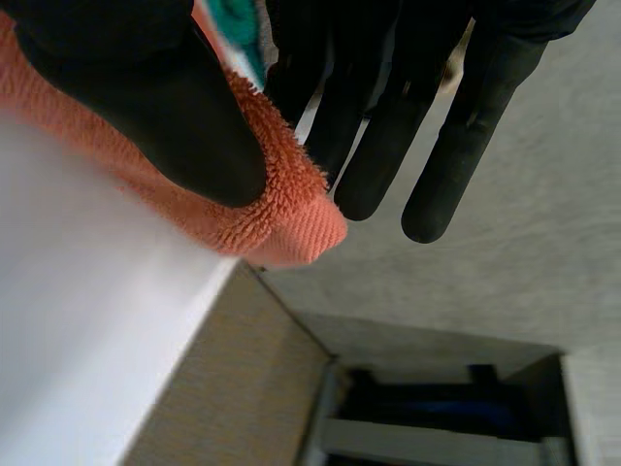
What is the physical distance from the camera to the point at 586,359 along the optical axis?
103.2 cm

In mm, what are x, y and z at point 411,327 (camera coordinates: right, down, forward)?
(324, 303, 1182)

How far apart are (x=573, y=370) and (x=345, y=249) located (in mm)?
700

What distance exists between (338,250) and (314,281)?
17.7cm

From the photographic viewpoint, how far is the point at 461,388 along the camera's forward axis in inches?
51.56

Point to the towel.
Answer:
[291, 221]

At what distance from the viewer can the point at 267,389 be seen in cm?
118.4

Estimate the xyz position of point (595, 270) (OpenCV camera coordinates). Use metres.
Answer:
(0.630, 0.089, 0.827)

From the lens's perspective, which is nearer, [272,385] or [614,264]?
[614,264]

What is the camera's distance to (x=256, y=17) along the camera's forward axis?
24.7 centimetres

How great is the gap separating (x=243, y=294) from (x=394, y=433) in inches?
23.99

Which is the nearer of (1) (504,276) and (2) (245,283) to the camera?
(1) (504,276)

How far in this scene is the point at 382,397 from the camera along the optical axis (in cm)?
143.5

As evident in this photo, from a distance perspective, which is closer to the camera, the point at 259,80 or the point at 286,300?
the point at 259,80

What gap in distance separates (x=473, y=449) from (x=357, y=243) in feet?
2.02

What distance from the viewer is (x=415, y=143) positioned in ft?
2.47

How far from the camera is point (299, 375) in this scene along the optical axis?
132.2 centimetres

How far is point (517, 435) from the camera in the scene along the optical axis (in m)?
1.13
